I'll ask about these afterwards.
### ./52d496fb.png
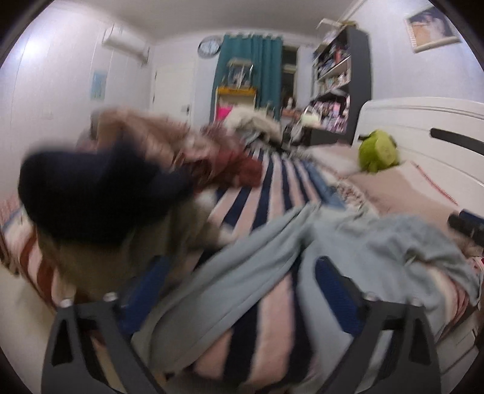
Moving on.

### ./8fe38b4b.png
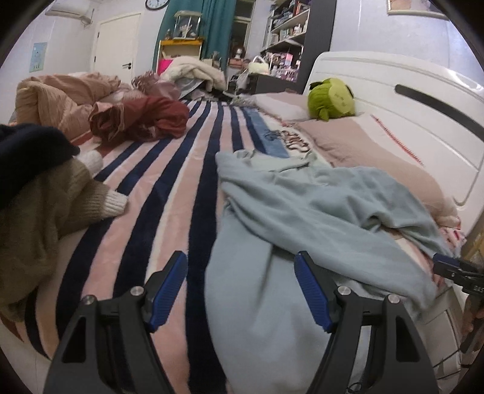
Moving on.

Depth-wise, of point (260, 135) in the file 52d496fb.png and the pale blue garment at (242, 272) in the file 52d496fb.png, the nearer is the pale blue garment at (242, 272) in the file 52d496fb.png.
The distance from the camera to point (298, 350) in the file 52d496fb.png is 16 centimetres.
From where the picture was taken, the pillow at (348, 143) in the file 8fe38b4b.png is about 47 centimetres away.
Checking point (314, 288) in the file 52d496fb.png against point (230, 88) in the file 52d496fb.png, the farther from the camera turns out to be point (230, 88) in the file 52d496fb.png.
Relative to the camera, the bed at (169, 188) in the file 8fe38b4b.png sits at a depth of 28 centimetres.
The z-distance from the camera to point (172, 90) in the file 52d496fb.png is 281 centimetres.
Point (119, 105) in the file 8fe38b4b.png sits 32 centimetres from the camera.
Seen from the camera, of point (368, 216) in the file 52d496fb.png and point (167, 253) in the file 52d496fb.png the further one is point (368, 216) in the file 52d496fb.png.
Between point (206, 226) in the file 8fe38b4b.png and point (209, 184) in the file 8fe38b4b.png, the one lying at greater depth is point (209, 184) in the file 8fe38b4b.png.
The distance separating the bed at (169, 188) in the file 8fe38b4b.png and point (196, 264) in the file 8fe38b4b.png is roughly 15 centimetres.
